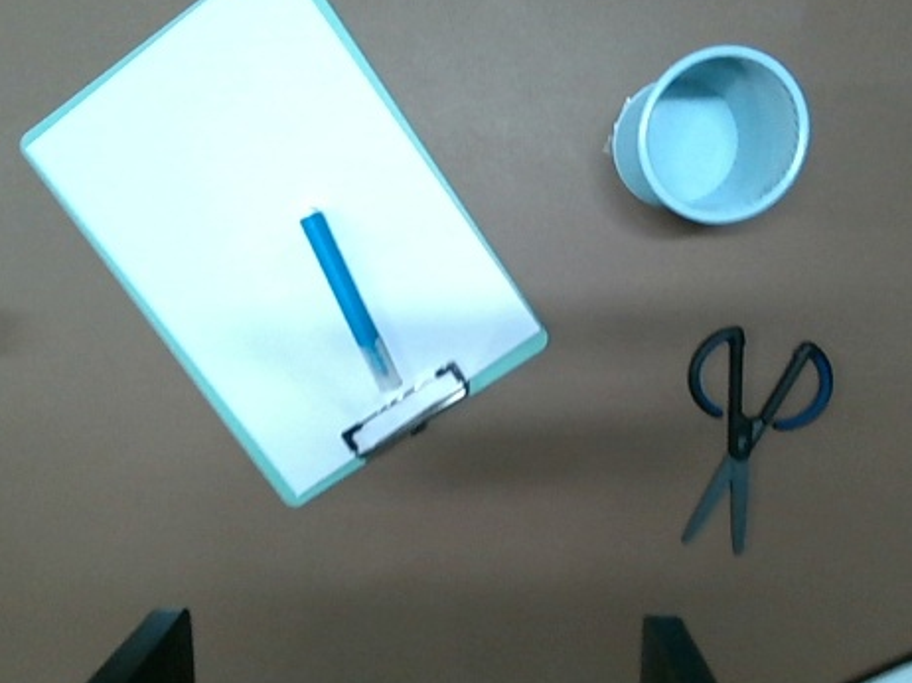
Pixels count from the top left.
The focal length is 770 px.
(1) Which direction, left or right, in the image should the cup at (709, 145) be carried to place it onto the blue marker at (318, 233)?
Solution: left
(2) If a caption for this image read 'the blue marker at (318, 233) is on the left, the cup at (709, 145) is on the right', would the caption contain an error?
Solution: no
